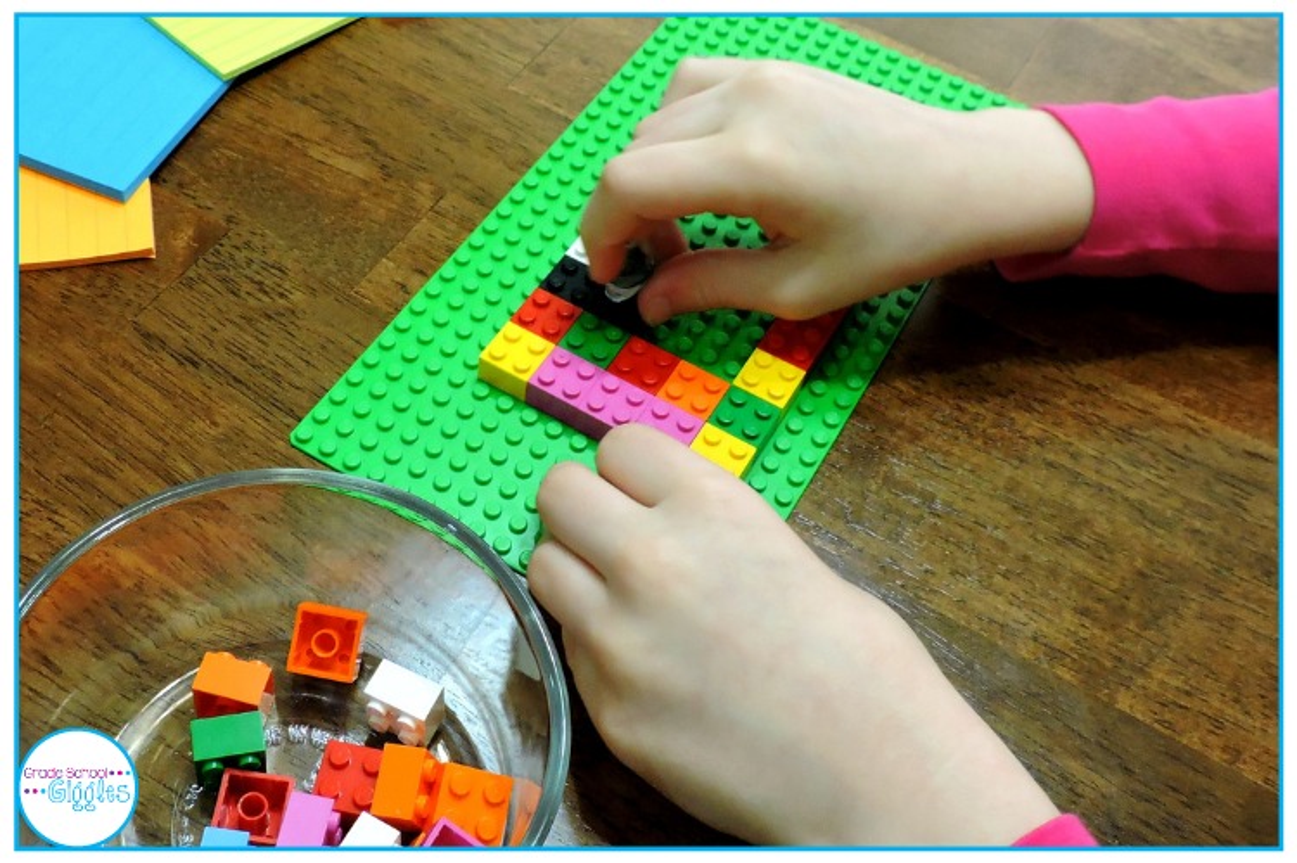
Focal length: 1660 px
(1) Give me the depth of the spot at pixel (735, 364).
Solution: 46.9 centimetres
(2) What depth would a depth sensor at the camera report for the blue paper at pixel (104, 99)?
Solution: 49.5 centimetres
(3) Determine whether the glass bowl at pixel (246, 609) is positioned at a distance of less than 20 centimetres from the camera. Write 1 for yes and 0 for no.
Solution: 0
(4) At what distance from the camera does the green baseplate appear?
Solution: 48.6 centimetres
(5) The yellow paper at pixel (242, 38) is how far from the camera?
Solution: 51.2 centimetres
